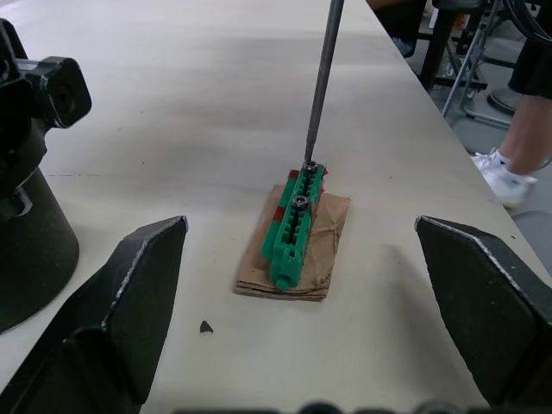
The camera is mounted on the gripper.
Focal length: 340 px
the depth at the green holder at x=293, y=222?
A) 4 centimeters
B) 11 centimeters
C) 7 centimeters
B

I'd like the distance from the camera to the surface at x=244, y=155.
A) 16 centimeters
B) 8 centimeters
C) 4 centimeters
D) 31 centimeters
A

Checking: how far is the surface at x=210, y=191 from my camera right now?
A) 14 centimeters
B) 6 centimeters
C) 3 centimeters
A

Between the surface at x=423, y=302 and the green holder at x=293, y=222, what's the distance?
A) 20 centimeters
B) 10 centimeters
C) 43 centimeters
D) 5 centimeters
D

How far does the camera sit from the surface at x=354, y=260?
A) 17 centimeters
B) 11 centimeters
B

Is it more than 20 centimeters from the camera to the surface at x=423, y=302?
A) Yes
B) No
B

